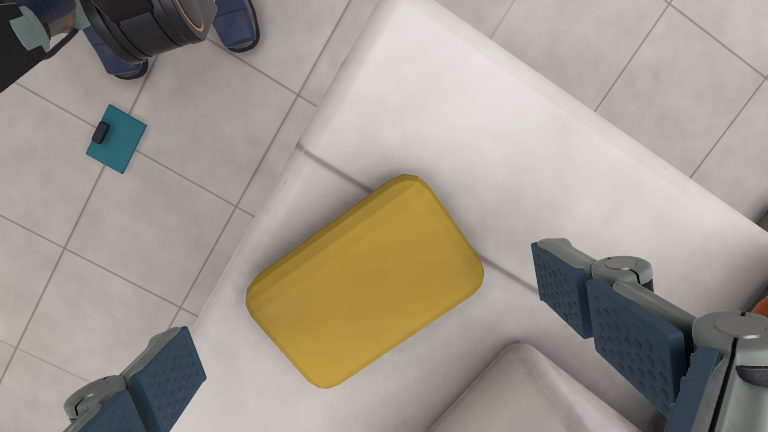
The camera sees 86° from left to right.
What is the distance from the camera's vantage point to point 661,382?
0.095 metres

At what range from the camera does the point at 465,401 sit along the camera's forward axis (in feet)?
0.700

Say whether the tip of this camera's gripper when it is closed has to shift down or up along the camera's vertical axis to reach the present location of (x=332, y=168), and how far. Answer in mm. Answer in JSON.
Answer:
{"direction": "up", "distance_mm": 61}

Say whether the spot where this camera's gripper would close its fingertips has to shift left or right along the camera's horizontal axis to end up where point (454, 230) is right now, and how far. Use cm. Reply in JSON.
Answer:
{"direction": "right", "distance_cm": 3.8}

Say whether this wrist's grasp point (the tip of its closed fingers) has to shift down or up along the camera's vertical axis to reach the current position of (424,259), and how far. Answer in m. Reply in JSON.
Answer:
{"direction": "up", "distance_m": 0.020}

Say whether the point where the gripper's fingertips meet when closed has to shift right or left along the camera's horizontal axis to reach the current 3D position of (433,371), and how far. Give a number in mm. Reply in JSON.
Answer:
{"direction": "right", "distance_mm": 34}

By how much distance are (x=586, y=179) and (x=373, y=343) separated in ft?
0.419

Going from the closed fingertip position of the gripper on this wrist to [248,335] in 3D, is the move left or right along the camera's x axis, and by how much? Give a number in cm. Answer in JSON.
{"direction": "left", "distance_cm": 6.2}

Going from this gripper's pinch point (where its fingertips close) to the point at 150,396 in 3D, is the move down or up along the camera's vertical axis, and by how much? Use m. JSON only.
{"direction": "down", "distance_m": 0.020}

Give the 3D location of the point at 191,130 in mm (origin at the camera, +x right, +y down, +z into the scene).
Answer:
(-436, -194, 940)

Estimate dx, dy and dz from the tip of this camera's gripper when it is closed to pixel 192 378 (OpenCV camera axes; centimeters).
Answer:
(-6.6, 2.4, -0.8)

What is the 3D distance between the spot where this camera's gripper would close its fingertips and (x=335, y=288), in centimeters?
1.9

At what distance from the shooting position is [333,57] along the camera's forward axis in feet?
3.012

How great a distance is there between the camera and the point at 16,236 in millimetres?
977

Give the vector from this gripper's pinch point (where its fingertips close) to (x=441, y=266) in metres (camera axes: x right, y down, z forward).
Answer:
(0.032, -0.017, 0.012)

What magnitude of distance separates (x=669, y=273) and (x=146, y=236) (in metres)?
1.054

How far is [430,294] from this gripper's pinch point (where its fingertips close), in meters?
0.032

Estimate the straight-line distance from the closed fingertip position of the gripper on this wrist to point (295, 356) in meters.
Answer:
0.045

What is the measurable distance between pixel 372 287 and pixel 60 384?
1274 millimetres

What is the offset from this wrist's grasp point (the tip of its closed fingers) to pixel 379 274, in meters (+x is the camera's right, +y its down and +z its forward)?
(0.006, -0.013, 0.011)
